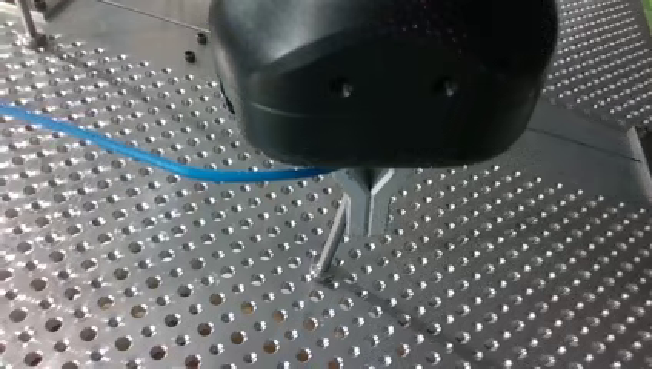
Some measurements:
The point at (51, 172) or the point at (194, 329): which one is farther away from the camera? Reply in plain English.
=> When the point at (51, 172) and the point at (194, 329) are compared by camera distance, the farther is the point at (51, 172).
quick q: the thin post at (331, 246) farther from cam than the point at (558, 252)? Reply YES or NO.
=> NO
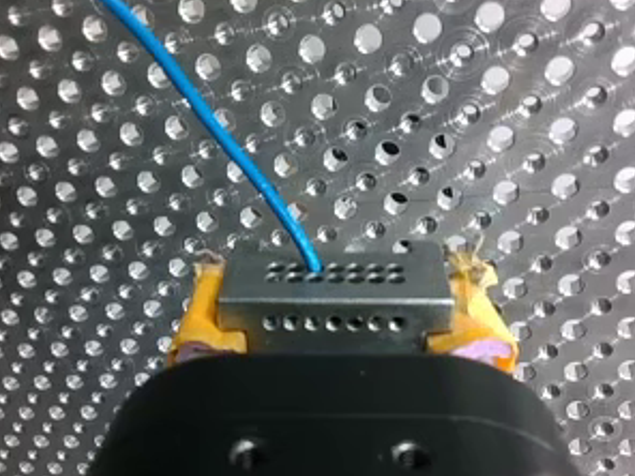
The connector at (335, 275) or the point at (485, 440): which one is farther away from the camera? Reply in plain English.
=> When the connector at (335, 275) and the point at (485, 440) are compared by camera distance, the farther is the connector at (335, 275).
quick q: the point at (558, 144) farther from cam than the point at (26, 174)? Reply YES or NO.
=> NO
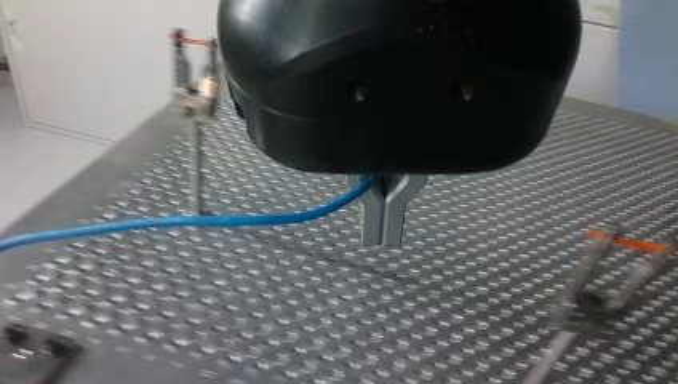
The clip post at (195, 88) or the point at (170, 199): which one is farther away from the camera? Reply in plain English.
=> When the clip post at (195, 88) and the point at (170, 199) are compared by camera distance, the farther is the point at (170, 199).
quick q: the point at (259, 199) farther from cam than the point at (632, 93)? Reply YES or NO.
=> NO
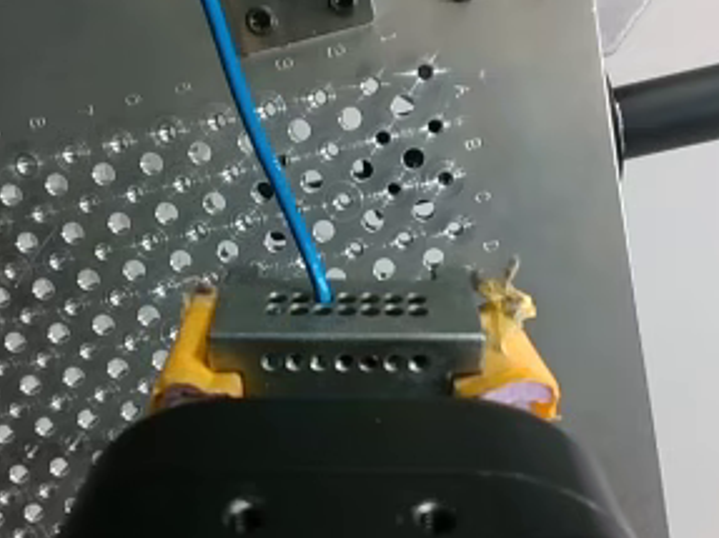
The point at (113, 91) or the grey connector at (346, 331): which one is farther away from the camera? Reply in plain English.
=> When the point at (113, 91) and the grey connector at (346, 331) are compared by camera distance, the farther is the point at (113, 91).
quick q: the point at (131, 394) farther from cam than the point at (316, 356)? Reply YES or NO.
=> YES
